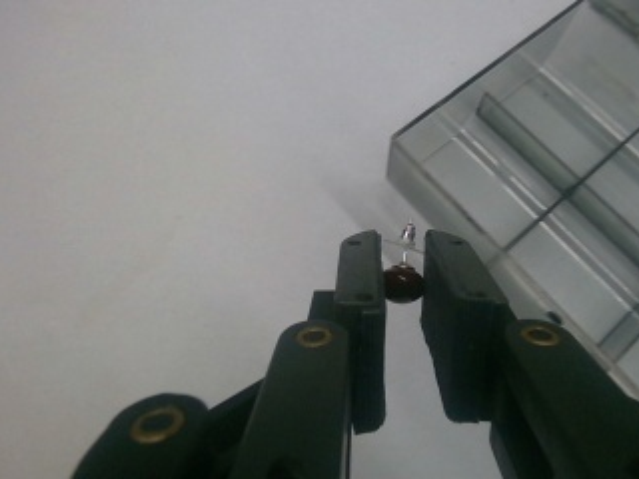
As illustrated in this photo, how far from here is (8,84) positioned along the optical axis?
0.775 feet

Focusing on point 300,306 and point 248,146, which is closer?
point 300,306

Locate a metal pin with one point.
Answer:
(404, 280)

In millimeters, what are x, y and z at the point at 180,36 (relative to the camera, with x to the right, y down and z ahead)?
(-75, -111, 243)

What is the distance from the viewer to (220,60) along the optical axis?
237 millimetres

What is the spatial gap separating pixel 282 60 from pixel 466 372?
8.19 inches

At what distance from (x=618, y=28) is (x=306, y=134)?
0.152 meters

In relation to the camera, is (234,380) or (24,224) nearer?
(234,380)

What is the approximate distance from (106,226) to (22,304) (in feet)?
0.154

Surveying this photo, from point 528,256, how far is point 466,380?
14.4 centimetres

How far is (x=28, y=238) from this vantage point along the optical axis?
208 mm

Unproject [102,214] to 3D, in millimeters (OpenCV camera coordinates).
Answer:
(-101, -12, 211)

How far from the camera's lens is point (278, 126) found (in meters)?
0.223

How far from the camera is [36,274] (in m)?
0.203

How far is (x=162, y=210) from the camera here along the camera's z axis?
210 mm

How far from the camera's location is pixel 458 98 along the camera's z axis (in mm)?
178

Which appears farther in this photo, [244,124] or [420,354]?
[244,124]

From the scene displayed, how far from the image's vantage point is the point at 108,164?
8.63 inches
